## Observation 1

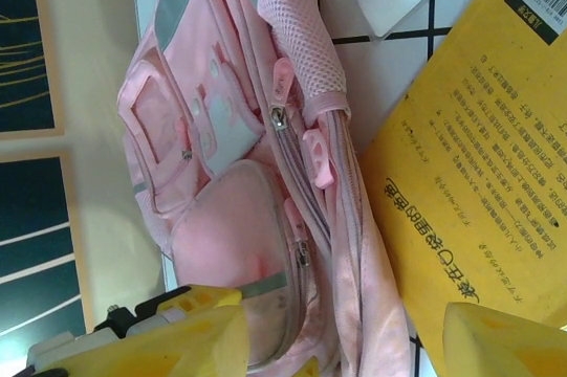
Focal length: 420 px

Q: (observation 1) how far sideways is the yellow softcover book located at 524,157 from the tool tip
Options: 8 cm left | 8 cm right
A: 8 cm right
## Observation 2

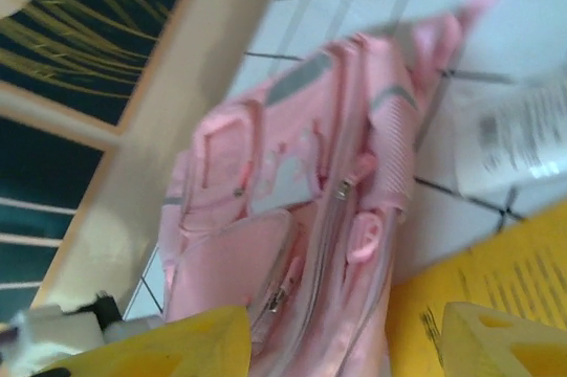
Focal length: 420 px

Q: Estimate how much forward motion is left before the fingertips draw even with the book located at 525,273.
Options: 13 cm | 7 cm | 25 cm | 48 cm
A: 13 cm
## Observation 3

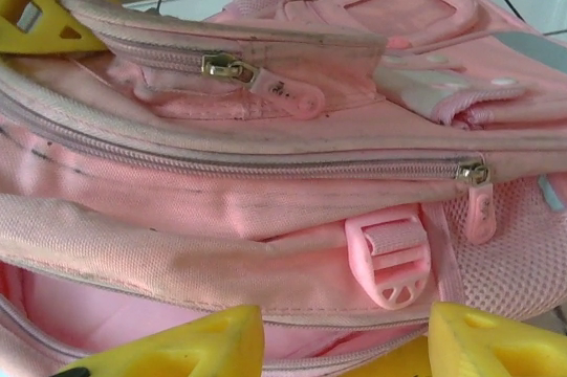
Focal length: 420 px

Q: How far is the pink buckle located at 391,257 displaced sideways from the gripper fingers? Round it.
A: 2 cm right
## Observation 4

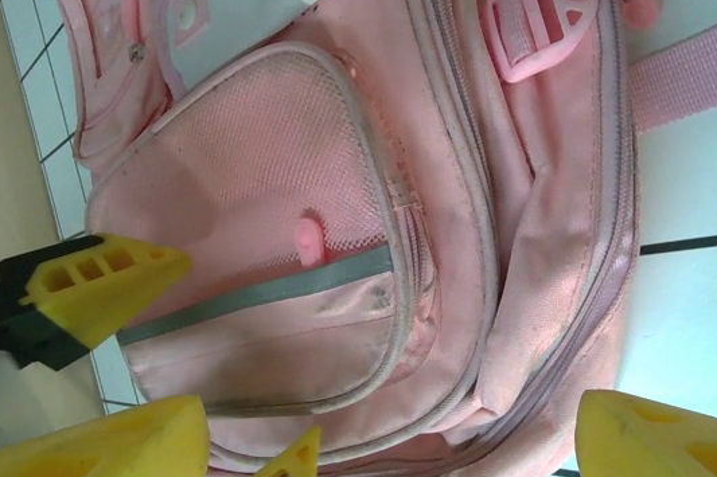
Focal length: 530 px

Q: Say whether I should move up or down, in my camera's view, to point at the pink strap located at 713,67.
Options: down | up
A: up
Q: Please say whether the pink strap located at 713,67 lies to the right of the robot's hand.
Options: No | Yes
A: Yes
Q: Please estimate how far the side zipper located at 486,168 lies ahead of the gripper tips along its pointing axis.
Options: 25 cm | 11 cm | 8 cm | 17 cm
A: 11 cm
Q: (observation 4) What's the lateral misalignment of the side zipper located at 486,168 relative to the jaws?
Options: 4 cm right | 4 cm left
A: 4 cm right
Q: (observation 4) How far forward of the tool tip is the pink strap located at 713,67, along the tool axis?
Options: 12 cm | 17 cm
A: 12 cm
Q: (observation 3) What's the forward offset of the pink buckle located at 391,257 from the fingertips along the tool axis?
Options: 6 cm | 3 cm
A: 6 cm
